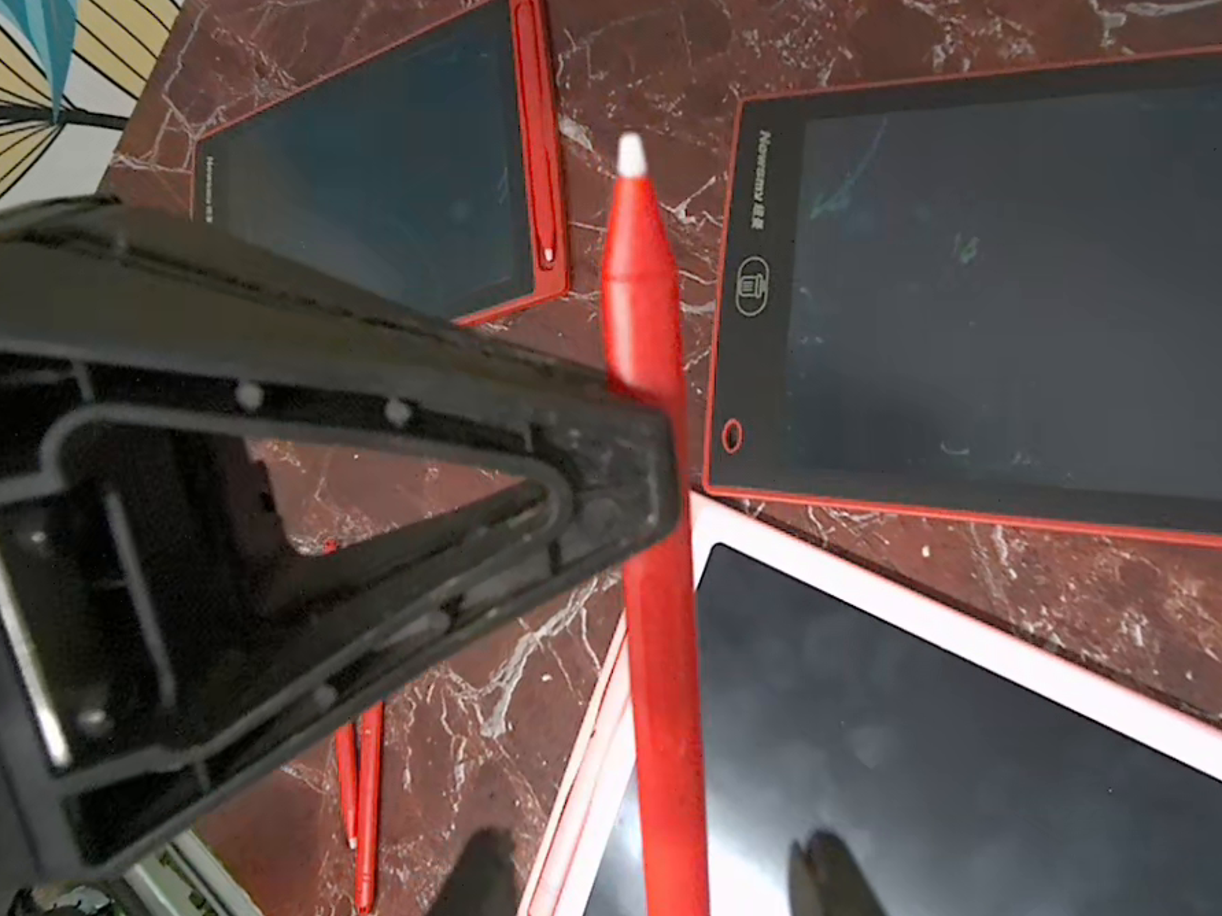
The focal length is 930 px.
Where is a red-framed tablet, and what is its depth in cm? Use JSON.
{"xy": [1121, 299], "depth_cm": 28.7}
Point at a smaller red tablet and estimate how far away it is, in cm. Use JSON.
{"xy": [388, 178], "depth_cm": 43.7}
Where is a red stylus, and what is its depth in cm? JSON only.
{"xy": [645, 355], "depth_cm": 10.9}
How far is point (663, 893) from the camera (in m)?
0.127
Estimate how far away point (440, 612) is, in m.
0.110
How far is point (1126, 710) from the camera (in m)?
0.265
